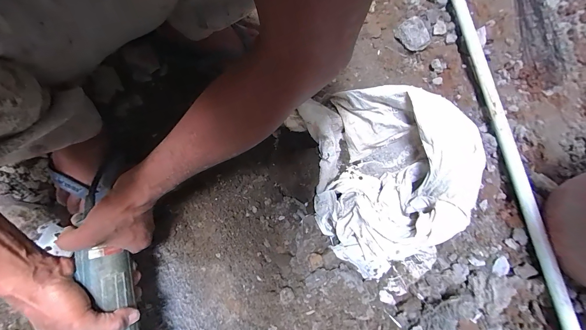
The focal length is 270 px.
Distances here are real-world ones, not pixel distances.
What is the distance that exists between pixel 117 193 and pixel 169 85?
0.875 feet

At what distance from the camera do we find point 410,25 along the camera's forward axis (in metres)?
0.538

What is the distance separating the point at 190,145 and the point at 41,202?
1.225ft

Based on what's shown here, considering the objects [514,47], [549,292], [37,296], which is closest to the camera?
[37,296]

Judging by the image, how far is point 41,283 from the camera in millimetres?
300

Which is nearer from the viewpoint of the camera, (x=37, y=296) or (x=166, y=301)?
(x=37, y=296)

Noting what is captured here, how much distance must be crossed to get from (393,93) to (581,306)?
20.03 inches

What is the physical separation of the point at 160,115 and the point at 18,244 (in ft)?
0.902

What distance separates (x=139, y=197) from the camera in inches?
12.04

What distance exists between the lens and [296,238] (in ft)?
1.414

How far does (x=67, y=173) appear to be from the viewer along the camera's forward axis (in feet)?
1.385

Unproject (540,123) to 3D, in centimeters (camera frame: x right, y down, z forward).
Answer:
(48.9, -8.1, 53.8)

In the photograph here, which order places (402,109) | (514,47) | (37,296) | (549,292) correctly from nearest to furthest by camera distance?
(37,296)
(402,109)
(549,292)
(514,47)

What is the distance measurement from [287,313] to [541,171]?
0.542 metres

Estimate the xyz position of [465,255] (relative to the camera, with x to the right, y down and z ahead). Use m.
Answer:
(0.313, 0.163, 0.493)

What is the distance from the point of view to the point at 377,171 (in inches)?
18.07

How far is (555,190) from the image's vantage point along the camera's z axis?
0.487 m

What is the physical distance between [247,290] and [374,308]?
20.2 cm

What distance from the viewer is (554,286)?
44.3 centimetres

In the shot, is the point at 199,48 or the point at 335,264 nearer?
the point at 335,264

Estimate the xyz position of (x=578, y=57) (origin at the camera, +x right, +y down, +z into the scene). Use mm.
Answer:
(604, -228, 576)

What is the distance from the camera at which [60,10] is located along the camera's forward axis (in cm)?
26.6
